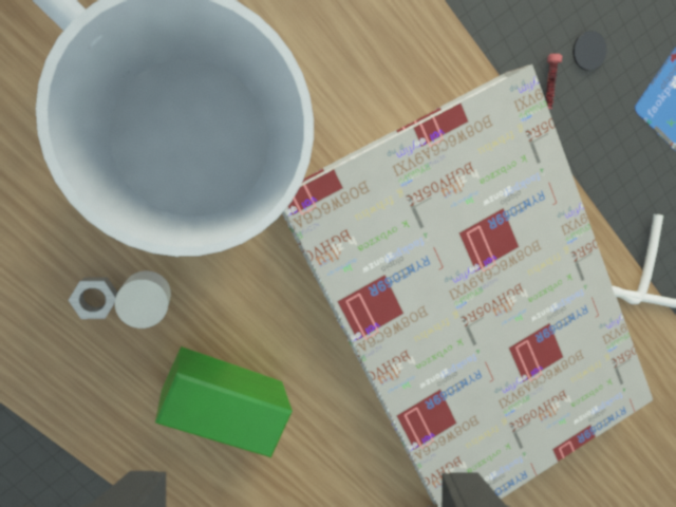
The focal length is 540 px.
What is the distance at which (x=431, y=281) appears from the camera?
0.29m

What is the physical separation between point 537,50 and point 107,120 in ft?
0.80

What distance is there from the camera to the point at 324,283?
27.9cm

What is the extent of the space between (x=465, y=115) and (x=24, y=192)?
0.23 meters

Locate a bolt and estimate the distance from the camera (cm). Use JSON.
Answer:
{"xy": [551, 78], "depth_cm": 31.7}

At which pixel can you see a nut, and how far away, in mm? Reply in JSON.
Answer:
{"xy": [87, 308], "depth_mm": 272}

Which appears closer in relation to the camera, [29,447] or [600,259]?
[29,447]

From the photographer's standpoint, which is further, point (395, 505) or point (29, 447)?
point (395, 505)

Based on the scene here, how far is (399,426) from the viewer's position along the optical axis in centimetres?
30.3

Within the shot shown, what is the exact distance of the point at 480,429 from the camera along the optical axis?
0.32 meters

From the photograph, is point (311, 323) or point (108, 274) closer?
point (108, 274)

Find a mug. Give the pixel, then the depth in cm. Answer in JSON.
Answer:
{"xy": [173, 120], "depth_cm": 27.0}

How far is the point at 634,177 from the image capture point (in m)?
0.35

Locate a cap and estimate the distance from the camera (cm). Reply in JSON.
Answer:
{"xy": [143, 299], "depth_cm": 26.3}

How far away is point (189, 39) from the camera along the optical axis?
224mm

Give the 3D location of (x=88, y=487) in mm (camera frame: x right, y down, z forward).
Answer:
(-138, 129, 296)

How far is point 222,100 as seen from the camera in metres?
0.27

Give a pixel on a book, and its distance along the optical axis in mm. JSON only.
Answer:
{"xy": [473, 287], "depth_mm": 300}

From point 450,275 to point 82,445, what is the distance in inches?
8.66

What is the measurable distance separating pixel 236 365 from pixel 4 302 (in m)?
0.12

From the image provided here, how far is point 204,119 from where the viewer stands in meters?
0.27

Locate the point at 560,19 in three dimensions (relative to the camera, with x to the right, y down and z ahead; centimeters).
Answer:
(13.2, -13.9, 31.8)

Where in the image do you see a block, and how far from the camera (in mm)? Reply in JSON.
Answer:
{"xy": [224, 402], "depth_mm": 261}
